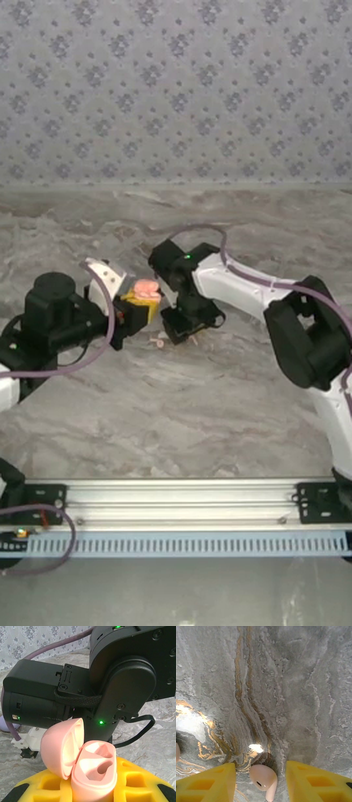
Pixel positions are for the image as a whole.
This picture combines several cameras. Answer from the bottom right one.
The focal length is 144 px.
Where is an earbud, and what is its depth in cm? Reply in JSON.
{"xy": [262, 776], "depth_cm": 9.0}
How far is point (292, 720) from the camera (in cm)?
8.1
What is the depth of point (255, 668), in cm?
7.2
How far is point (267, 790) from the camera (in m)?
0.100
